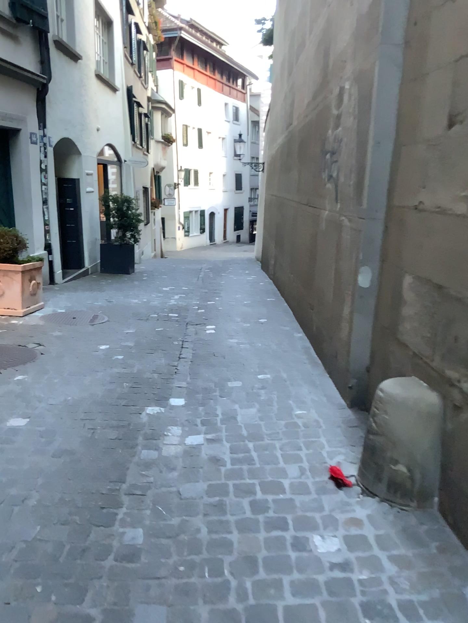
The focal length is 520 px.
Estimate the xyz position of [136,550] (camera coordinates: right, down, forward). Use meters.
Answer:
(-0.35, 0.88, 1.86)

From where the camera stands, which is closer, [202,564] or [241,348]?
[202,564]

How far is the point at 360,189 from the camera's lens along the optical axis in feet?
9.77

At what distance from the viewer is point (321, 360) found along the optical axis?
4.04 metres

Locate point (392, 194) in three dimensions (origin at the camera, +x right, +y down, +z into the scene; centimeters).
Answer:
(85, -58, 275)

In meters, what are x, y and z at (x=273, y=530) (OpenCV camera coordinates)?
(0.15, 0.86, 1.98)

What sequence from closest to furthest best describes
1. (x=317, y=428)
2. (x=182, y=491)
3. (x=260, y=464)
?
(x=182, y=491) → (x=260, y=464) → (x=317, y=428)

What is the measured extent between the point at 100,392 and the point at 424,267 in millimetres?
2181

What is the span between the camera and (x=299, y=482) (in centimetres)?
232

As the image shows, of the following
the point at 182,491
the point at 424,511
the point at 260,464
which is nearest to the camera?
the point at 424,511

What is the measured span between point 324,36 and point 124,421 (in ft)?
11.6

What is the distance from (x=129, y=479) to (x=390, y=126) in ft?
7.25

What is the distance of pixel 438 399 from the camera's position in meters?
2.16

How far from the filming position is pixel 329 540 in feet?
6.29

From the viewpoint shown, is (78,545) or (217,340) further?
(217,340)

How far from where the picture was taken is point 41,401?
3203 millimetres

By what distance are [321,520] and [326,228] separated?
2.57 metres

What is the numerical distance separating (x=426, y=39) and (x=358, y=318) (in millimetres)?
1457

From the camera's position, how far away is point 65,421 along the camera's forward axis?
2.93 metres

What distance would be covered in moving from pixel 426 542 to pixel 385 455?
36 centimetres

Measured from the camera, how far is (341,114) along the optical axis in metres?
3.38

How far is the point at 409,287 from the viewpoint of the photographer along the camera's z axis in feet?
7.93

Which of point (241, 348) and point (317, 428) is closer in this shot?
point (317, 428)
